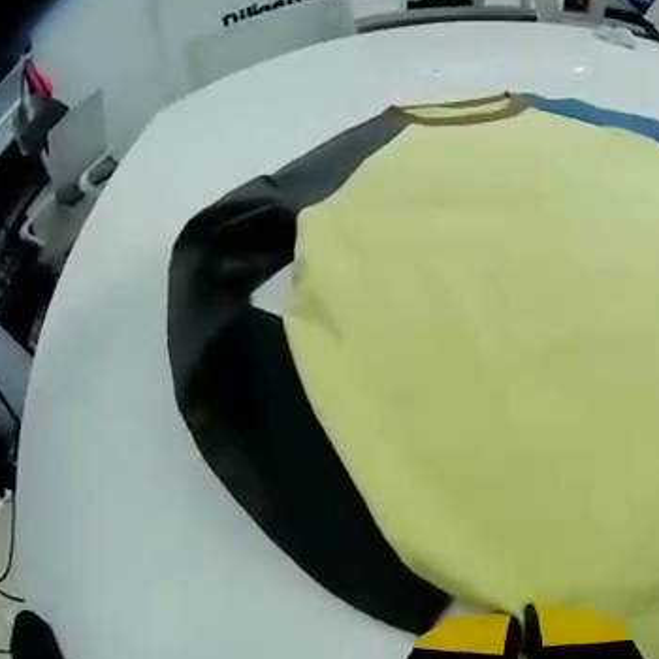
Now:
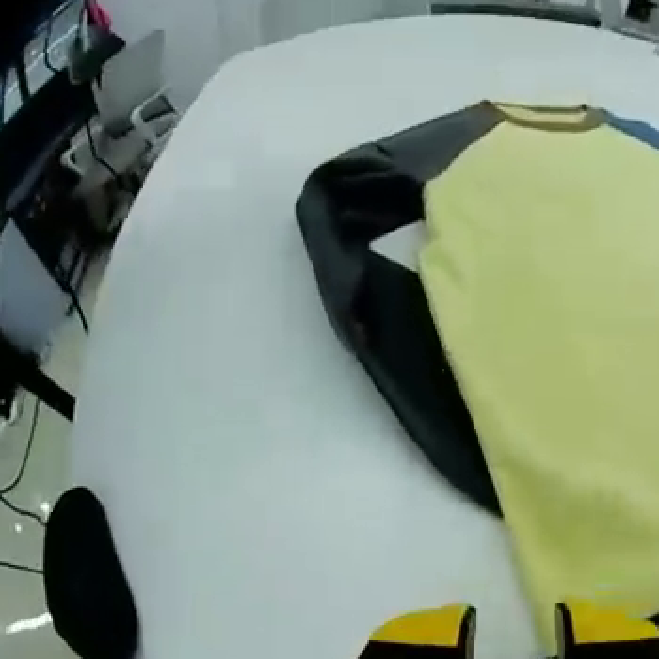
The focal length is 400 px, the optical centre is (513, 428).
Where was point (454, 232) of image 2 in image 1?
[331, 265]
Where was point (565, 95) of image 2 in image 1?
[489, 89]
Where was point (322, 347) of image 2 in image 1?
hidden
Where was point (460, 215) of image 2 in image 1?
[342, 242]
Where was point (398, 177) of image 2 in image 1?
[273, 212]
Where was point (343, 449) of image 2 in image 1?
[225, 548]
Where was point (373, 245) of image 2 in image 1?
[253, 298]
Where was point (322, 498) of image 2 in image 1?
[213, 604]
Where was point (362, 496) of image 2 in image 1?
[248, 602]
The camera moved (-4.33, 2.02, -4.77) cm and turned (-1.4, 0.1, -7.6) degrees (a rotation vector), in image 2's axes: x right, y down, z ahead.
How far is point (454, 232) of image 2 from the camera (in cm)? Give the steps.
Match in image 1: (331, 265)
Lens distortion: too large to triangulate
Depth ~ 21.6 cm
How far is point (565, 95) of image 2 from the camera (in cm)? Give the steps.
Match in image 1: (489, 89)
Lens distortion: too large to triangulate
Depth ~ 36.2 cm
